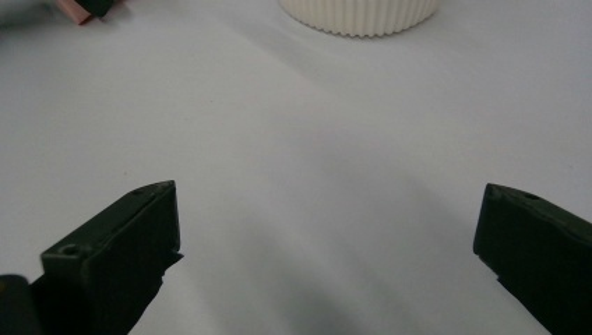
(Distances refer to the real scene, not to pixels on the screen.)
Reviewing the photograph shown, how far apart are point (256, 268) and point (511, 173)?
5.44 inches

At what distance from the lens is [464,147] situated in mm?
168

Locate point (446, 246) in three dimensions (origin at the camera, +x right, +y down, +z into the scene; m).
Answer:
(0.069, 0.036, 0.139)

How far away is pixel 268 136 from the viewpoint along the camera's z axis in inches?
7.44

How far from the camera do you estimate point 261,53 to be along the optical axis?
0.238m

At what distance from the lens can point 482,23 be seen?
231mm

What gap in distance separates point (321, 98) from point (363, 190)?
74mm

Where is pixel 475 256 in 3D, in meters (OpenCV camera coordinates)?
(0.081, 0.040, 0.135)

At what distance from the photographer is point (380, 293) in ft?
0.429

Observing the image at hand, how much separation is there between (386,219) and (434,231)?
23mm

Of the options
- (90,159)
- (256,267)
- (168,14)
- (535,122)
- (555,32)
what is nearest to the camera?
(256,267)

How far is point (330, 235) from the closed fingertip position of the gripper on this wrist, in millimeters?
46

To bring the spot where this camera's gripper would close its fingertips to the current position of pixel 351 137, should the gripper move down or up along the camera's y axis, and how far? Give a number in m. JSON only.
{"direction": "up", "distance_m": 0.024}

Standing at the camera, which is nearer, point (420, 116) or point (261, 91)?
point (420, 116)

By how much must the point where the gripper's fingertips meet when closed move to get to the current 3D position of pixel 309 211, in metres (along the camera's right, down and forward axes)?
(-0.002, 0.016, 0.045)

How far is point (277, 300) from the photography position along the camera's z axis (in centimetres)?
13.4

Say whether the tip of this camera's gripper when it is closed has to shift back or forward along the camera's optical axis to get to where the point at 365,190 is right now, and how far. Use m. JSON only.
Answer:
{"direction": "forward", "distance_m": 0.048}

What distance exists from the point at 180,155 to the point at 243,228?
0.220 feet

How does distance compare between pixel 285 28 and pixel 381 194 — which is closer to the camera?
pixel 381 194

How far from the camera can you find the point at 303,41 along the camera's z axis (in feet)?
0.791

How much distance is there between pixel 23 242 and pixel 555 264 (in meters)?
0.231

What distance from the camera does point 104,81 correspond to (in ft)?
0.792

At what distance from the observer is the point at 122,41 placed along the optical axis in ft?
0.894

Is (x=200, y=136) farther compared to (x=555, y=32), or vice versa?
(x=555, y=32)

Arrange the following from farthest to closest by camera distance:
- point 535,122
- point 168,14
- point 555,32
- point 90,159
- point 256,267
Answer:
point 168,14
point 555,32
point 90,159
point 535,122
point 256,267

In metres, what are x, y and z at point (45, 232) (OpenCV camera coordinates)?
(-0.139, 0.036, 0.168)

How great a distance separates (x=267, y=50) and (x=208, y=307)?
0.187m
